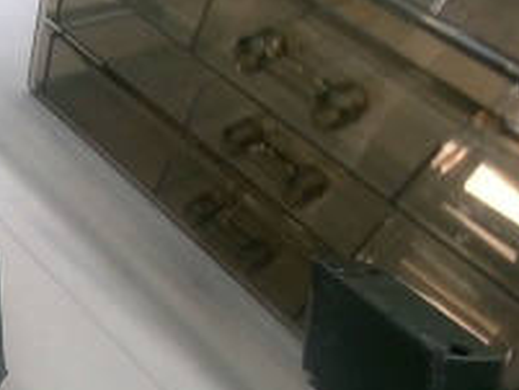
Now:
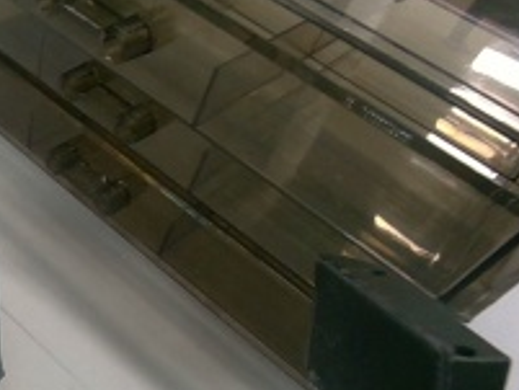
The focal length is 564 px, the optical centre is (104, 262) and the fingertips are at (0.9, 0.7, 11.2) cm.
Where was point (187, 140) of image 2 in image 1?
[359, 207]
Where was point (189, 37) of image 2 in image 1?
[399, 104]
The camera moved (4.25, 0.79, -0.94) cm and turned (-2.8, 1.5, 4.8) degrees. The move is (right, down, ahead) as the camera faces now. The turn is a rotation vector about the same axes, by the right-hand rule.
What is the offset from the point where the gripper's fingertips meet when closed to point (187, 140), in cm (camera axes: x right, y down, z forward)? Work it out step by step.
In image 1: (359, 207)
Lens distortion: small
Without the rotation = (359, 207) rotated by (2.8, -1.5, -4.8) degrees = (337, 159)
Disparity in x = 337 - 187 = 150 px
Pixels from centre = 337 - 104 = 233 px
Depth = (focal length * move right - pixels from centre * move ahead) / disparity = (564 * 4.25 - 233 * (-0.94)) / 150 = (2397 - (-219.02)) / 150 = 2616.02 / 150 = 17.4 cm
Right of the camera = (x - centre x) * depth / focal length = (187 - 104) * 17.4 / 564 = 2.6 cm
Down from the camera = (y - centre y) * depth / focal length = (140 - 262) * 17.4 / 564 = -3.8 cm
From the fingertips = (right, down, depth) - fingertips = (2.6, -3.8, 17.4) - (0.9, 0.7, 11.2) = (1.7, -4.5, 6.2) cm
Would closing now pinch that exact spot? no
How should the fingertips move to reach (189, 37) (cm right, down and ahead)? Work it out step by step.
In image 1: (399, 104)
Lens distortion: small
Without the rotation = (399, 104) rotated by (2.8, -1.5, -4.8) degrees = (370, 52)
Disparity in x = 370 - 189 = 181 px
Pixels from centre = 370 - 104 = 266 px
Depth = (focal length * move right - pixels from centre * move ahead) / disparity = (564 * 4.25 - 266 * (-0.94)) / 181 = (2397 - (-250.04)) / 181 = 2647.04 / 181 = 14.6 cm
Right of the camera = (x - centre x) * depth / focal length = (189 - 104) * 14.6 / 564 = 2.2 cm
Down from the camera = (y - centre y) * depth / focal length = (37 - 262) * 14.6 / 564 = -5.8 cm
From the fingertips = (right, down, depth) - fingertips = (2.2, -5.8, 14.6) - (0.9, 0.7, 11.2) = (1.3, -6.5, 3.4) cm
Would closing now pinch that exact spot? no
